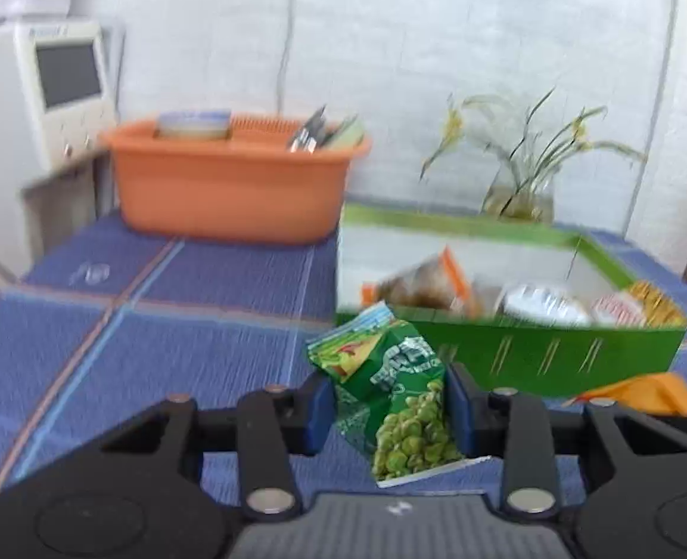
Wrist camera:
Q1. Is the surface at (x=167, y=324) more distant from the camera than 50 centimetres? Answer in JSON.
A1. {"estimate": false}

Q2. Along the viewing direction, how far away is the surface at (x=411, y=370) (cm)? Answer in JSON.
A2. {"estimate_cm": 14.2}

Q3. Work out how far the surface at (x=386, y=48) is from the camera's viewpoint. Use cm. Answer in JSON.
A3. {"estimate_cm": 60.9}

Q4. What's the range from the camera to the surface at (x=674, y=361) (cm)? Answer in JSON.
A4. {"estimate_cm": 34.5}

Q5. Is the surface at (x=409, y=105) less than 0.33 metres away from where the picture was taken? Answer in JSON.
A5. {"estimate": false}

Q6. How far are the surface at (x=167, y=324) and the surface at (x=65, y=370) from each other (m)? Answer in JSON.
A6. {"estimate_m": 0.096}

